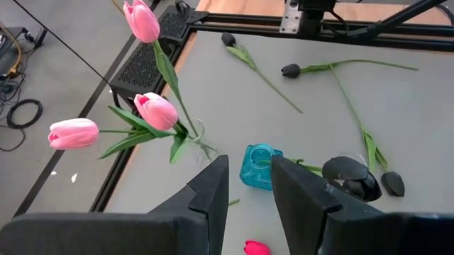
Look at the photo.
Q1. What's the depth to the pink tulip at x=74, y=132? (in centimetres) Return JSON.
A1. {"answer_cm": 23.8}

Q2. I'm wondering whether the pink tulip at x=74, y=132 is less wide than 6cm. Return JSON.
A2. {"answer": true}

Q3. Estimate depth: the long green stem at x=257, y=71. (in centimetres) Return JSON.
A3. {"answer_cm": 61.5}

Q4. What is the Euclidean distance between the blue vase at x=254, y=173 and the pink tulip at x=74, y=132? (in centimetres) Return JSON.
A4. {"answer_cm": 25.9}

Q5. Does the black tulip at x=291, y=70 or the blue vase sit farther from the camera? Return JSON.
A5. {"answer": "black tulip"}

